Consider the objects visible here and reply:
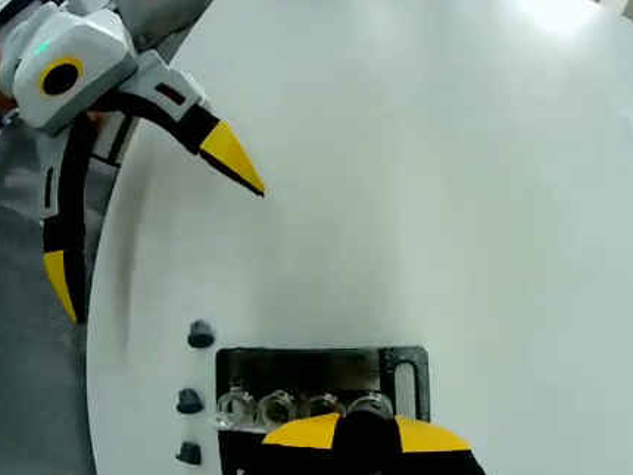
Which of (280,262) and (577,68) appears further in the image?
(577,68)

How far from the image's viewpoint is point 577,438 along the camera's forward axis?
126mm

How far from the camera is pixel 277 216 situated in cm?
23.3

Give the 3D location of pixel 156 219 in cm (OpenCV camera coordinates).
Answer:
(-14.5, -1.9, 25.8)

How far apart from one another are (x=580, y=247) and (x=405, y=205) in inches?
5.78

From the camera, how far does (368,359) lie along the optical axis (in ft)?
0.468

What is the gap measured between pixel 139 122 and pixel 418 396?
1.331ft

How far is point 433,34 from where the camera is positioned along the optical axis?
0.972ft

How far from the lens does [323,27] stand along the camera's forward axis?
33.0 centimetres

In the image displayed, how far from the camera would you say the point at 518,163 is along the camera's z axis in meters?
0.215

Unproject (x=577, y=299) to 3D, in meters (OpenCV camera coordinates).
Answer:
(0.189, 0.041, 0.166)

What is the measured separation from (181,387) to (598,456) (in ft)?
1.061

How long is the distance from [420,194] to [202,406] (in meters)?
0.220

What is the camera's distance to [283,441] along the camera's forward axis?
0.081m

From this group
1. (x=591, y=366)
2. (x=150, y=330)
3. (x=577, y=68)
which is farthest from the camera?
(x=577, y=68)

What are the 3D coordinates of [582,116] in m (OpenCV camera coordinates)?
(0.271, -0.140, 0.224)

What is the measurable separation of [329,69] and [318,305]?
236 millimetres

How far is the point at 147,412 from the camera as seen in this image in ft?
0.637

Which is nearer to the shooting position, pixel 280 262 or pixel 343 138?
pixel 280 262

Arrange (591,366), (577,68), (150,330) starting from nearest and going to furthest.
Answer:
(591,366), (150,330), (577,68)

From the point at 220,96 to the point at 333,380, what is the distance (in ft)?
0.986

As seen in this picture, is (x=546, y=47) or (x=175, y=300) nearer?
(x=175, y=300)

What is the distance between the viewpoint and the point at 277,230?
0.229 m
